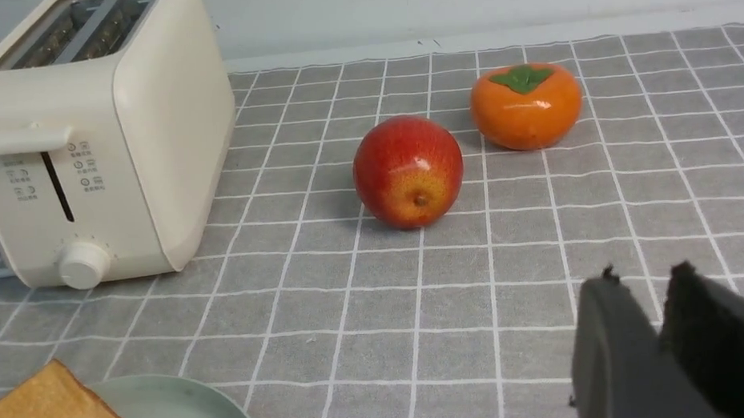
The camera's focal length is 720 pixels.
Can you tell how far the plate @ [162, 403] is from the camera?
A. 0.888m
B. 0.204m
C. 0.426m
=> C
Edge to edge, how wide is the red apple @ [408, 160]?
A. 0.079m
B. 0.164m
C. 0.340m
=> A
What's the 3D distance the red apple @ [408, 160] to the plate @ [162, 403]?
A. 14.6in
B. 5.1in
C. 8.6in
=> C
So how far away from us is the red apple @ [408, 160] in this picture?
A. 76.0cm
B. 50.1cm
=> B
